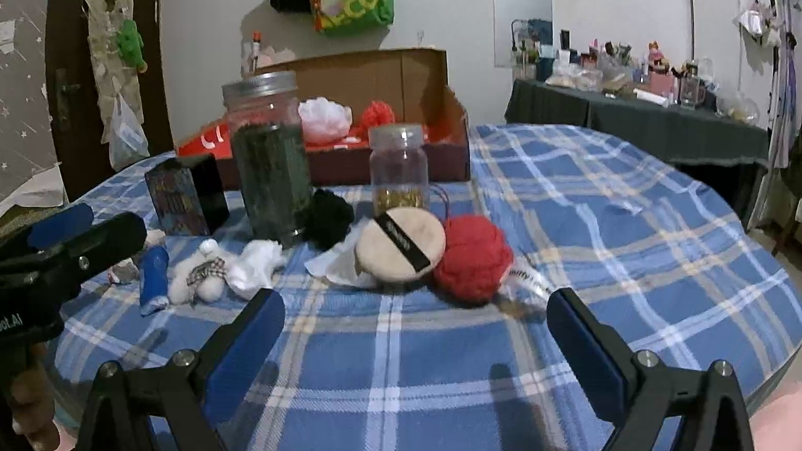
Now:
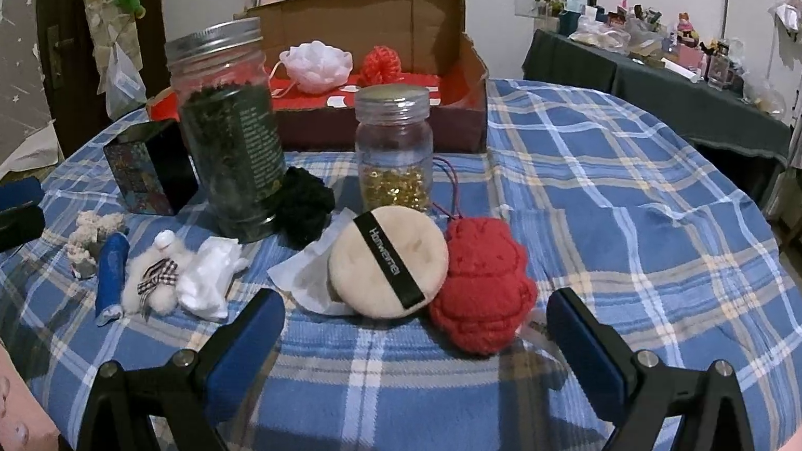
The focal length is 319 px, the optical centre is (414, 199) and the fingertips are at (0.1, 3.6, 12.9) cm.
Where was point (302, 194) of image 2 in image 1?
[330, 206]
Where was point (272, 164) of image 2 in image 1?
[305, 185]
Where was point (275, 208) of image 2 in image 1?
[305, 221]
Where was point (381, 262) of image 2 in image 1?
[396, 243]
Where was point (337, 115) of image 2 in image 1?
[349, 154]
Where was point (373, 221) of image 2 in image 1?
[388, 217]
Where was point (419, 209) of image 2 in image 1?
[422, 208]
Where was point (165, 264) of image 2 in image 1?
[213, 262]
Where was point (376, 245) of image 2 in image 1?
[392, 232]
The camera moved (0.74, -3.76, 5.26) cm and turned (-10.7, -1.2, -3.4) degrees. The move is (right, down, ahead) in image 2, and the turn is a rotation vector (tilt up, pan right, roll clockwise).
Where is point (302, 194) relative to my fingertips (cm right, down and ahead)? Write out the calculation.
Same point in image 1: (330, 206)
Lens distortion: small
Corrected for the turn = (330, 206) rotated by (10.7, 1.2, 3.4) degrees = (337, 141)
Parallax in y = 141 - 194 = -53 px
Pixels from centre = 141 - 199 = -58 px
Depth = (focal length * move down - pixels from centre * move ahead) / parallax = (319 * (-3.76) - (-58) * 5.26) / (-53) = (-1199.44 - (-305.08)) / (-53) = -894.36 / (-53) = 16.9 cm
Right of the camera ~ -6.2 cm
Down from the camera ~ -0.3 cm
From the fingertips = (right, down, depth) - fingertips = (-6.2, -0.3, 16.9) - (0.1, 3.6, 12.9) = (-6.3, -3.9, 4.0) cm
Between the fingers? no
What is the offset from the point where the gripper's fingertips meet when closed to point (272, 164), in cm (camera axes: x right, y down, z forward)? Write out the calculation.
Same point in image 1: (305, 185)
Lens distortion: small
Corrected for the turn = (305, 185) rotated by (10.7, 1.2, 3.4) degrees = (312, 118)
Parallax in y = 118 - 164 = -46 px
Pixels from centre = 118 - 199 = -81 px
Depth = (focal length * move down - pixels from centre * move ahead) / parallax = (319 * (-3.76) - (-81) * 5.26) / (-46) = (-1199.44 - (-426.06)) / (-46) = -773.38 / (-46) = 16.8 cm
Right of the camera ~ -8.1 cm
Down from the camera ~ -2.0 cm
From the fingertips = (right, down, depth) - fingertips = (-8.1, -2.0, 16.8) - (0.1, 3.6, 12.9) = (-8.2, -5.6, 3.9) cm
Between the fingers? no
